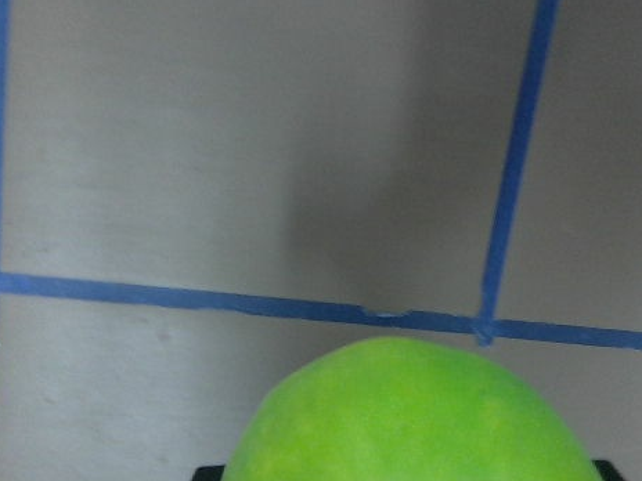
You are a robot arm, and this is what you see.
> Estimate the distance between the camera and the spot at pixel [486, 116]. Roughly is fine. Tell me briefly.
It's roughly 30 centimetres from the lens.
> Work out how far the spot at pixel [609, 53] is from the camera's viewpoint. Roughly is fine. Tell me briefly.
Maybe 30 centimetres.
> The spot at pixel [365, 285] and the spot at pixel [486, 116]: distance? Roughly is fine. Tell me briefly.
About 10 centimetres, straight-line.
